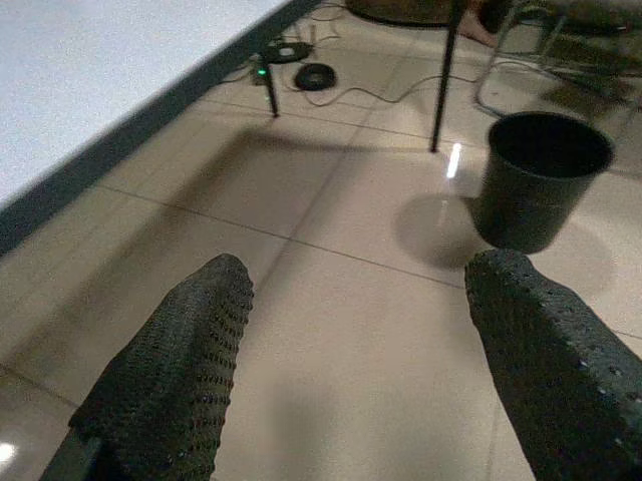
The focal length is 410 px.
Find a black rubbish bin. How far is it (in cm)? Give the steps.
Location: (565, 147)
Endpoints: (530, 252), (556, 115)
Apparent span = √((556 − 530)² + (252 − 115)²) = 139 px
Real span ≈ 32.4 cm
Distance from the camera = focal length × real span ÷ apparent span = 410 × 32.4 ÷ 139 = 95.6 cm
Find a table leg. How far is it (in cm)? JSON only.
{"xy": [455, 20], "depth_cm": 97.0}
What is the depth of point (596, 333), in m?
0.06
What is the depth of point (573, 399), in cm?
6.0
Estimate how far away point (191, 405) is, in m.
0.06
